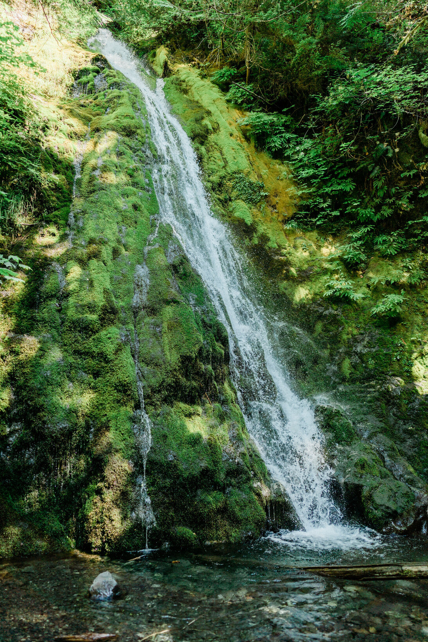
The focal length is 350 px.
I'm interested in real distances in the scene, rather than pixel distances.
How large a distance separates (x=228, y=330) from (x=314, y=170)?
19.0 ft

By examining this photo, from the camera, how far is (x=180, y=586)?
3.29 metres

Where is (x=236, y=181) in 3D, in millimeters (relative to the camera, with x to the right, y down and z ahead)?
(632, -4017, 9785)

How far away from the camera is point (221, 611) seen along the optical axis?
2.84m

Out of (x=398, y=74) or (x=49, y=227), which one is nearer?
(x=49, y=227)

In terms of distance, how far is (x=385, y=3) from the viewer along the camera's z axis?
9.72 meters

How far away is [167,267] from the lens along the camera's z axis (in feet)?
20.8

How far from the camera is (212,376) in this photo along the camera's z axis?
5.77 metres

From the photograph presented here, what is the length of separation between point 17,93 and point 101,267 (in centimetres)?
335

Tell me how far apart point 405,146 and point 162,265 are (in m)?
7.57

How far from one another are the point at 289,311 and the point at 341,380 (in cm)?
202

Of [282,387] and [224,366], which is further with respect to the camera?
[282,387]

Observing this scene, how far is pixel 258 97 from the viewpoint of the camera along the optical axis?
11.3 metres

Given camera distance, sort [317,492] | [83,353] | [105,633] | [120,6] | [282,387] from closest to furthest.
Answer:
1. [105,633]
2. [83,353]
3. [317,492]
4. [282,387]
5. [120,6]

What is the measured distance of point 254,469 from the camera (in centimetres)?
532

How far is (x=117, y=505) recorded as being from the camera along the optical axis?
13.5 feet

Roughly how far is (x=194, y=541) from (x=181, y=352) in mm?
2469

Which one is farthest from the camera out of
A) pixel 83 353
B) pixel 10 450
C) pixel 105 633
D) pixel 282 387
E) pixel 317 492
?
pixel 282 387

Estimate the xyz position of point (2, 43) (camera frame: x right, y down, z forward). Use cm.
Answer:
(-334, -439, 526)

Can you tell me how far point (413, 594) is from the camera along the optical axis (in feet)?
10.4

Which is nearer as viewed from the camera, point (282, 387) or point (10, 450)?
point (10, 450)

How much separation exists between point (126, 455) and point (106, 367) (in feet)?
3.91

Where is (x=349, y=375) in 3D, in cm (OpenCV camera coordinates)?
(300, 119, 773)
